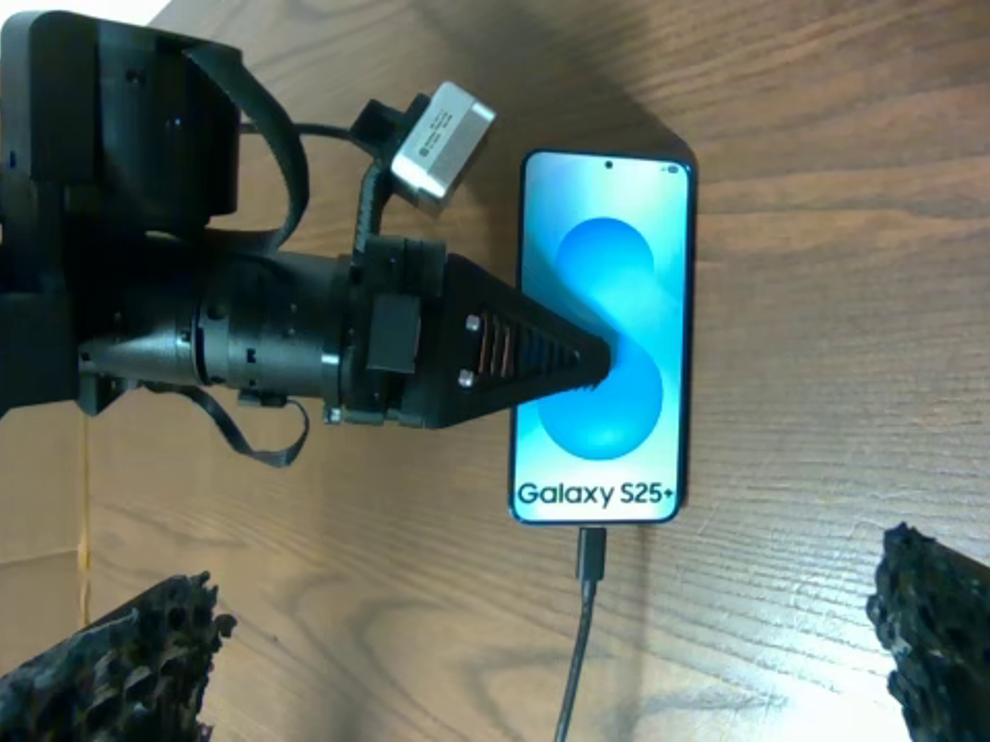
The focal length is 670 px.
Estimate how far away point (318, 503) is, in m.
0.490
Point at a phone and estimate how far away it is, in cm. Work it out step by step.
Location: (597, 466)
Edges: (596, 521), (610, 155)
Size in pixels = √((610 − 596)² + (521 − 155)²) = 366 px
Real size ≈ 15.6 cm
Distance = focal length × real size / size in pixels = 670 × 15.6 / 366 = 28.6 cm
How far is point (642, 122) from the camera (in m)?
0.307
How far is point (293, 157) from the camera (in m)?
0.240
